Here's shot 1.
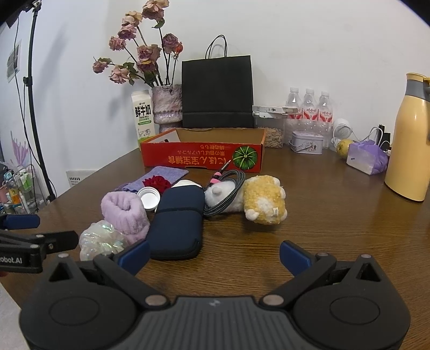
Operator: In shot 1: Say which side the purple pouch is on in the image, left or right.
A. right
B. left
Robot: A
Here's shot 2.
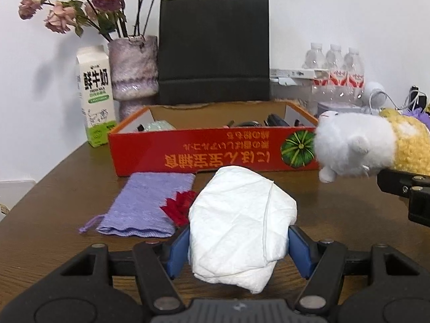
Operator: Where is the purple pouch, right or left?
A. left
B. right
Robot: A
